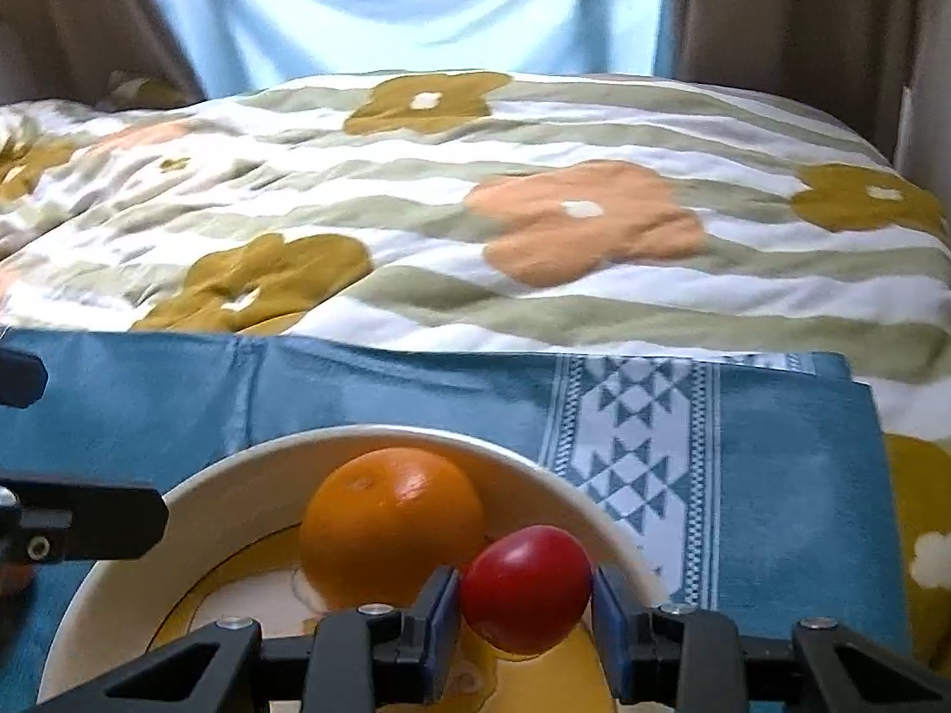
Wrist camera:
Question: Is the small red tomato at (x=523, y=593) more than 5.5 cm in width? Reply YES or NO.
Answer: NO

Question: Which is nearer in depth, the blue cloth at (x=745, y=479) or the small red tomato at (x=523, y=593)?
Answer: the small red tomato

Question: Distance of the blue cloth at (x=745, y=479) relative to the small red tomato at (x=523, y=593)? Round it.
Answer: Just about 13 cm.

